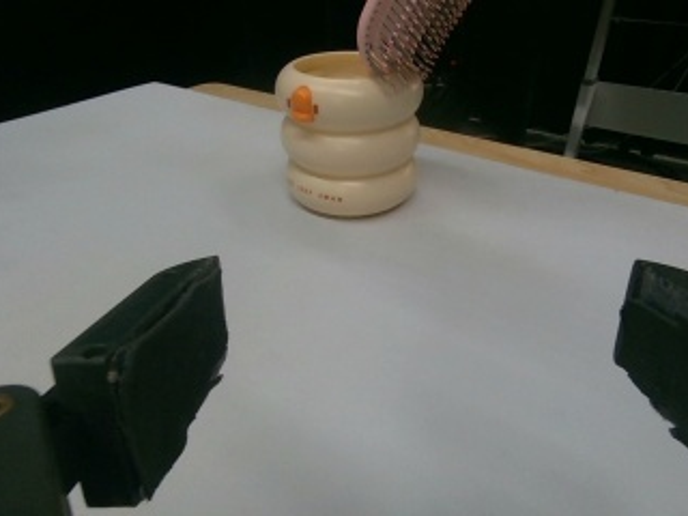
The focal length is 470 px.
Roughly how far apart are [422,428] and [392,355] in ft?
0.14

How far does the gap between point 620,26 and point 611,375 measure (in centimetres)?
167.2

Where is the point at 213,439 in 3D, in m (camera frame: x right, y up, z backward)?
(-0.055, -0.077, -0.200)

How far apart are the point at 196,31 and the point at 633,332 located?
1548 mm

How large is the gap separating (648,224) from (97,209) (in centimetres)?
41.0

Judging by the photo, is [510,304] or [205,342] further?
[510,304]

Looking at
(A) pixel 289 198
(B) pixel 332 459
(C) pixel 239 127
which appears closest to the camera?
(B) pixel 332 459

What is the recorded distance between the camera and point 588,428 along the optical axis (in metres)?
0.20

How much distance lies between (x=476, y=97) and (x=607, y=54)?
50.2 centimetres

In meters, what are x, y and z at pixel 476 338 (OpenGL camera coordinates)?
(0.070, -0.042, -0.241)

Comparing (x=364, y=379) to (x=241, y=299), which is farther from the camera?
(x=241, y=299)

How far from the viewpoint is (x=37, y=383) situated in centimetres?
22.8

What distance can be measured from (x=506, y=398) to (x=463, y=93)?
1.96 metres

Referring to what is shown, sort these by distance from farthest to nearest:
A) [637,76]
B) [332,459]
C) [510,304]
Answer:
[637,76] > [510,304] > [332,459]

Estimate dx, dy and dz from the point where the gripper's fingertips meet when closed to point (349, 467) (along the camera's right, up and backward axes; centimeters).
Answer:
(-1.4, -7.6, -7.5)

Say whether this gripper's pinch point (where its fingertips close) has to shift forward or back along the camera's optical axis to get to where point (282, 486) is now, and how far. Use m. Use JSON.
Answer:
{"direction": "forward", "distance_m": 0.070}

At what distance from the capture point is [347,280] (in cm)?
28.4

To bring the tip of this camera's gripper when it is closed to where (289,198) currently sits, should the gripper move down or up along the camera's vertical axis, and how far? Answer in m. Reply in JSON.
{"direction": "up", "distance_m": 0.055}

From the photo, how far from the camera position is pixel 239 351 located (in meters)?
0.24

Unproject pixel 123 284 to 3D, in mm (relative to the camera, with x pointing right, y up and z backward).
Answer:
(-132, -16, -288)

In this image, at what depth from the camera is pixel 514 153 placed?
1.590 feet

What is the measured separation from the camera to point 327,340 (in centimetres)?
24.4

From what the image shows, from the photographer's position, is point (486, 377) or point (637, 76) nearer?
point (486, 377)

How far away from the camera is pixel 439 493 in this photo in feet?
0.58

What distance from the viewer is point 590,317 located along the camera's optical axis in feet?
0.82

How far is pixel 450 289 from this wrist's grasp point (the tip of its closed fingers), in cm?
17.0

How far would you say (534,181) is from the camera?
1.266ft
